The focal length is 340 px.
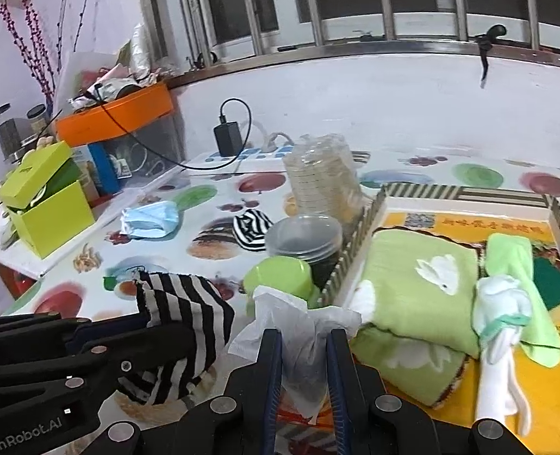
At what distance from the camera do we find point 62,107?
645mm

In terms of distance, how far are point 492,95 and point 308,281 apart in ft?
1.723

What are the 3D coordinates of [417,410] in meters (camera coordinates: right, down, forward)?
(0.034, 0.045, 0.069)

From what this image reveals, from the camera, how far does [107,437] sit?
6.0 cm

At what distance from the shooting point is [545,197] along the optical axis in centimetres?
30.9

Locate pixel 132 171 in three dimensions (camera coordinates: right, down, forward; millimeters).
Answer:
(-350, -138, 738)

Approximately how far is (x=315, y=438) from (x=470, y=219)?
11.95 inches

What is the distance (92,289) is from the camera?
39.2 centimetres

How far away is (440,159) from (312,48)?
327mm

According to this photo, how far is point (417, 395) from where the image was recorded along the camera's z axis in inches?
6.91

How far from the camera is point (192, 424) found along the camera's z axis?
2.69 inches

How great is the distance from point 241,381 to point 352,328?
0.170ft

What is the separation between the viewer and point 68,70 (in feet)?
1.994

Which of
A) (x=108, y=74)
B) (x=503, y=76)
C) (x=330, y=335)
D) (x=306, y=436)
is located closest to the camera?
(x=330, y=335)

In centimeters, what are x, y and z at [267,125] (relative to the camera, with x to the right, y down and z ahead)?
(-2.9, -22.7, 72.5)

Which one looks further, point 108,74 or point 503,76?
point 108,74

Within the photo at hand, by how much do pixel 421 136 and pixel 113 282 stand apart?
1.911 ft

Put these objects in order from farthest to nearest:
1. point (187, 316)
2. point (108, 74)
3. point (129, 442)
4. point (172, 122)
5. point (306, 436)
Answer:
1. point (172, 122)
2. point (108, 74)
3. point (306, 436)
4. point (187, 316)
5. point (129, 442)

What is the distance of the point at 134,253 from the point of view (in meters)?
0.449

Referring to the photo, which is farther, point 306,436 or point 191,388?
point 306,436

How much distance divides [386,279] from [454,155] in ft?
1.457

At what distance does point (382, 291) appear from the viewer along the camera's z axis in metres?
0.206

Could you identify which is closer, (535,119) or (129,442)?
(129,442)
